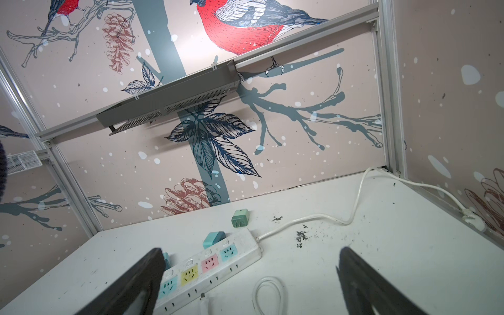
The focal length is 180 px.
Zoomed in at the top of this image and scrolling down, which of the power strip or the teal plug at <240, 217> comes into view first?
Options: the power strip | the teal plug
the teal plug

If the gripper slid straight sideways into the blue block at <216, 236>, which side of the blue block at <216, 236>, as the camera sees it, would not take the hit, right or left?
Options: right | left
left

